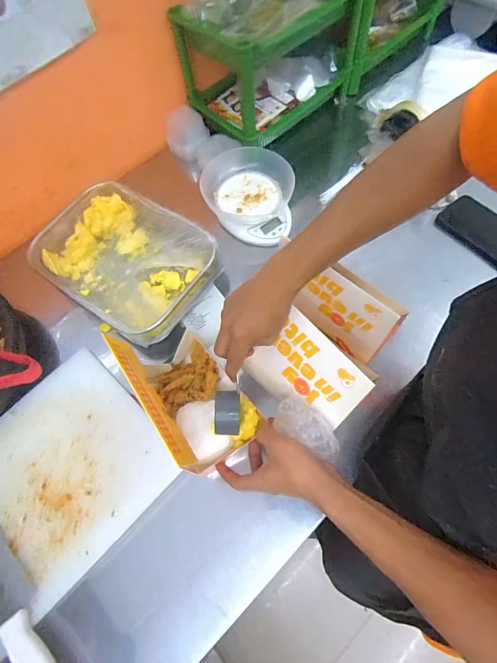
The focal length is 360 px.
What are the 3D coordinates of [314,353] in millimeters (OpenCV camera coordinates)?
(78, 25, 425)

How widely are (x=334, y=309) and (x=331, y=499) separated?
0.748 ft

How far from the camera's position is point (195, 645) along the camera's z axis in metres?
0.42

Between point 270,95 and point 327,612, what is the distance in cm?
151.9

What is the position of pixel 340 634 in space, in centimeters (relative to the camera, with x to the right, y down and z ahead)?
(29.9, 98.8, 117.7)

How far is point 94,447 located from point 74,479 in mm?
47

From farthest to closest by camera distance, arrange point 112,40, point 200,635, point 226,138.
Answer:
point 226,138, point 112,40, point 200,635

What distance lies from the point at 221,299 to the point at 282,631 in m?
1.17

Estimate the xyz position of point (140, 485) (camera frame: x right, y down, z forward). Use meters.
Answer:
(-0.144, 0.205, 0.482)

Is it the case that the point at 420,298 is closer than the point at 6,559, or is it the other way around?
the point at 6,559

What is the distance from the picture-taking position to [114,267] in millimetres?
634

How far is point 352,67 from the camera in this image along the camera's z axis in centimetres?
72.3

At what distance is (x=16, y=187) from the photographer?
0.61 meters

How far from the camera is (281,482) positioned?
39.1cm

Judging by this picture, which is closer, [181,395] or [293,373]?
[293,373]

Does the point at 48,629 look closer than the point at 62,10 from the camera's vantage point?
Yes

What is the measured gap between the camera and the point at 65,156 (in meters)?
0.62

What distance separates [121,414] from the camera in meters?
0.52

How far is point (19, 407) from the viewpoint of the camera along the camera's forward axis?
1.749ft

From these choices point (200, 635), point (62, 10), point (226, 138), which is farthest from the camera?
point (226, 138)

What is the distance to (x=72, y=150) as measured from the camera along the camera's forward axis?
0.64m

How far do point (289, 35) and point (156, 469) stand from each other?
678 millimetres

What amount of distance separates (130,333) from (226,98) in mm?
551
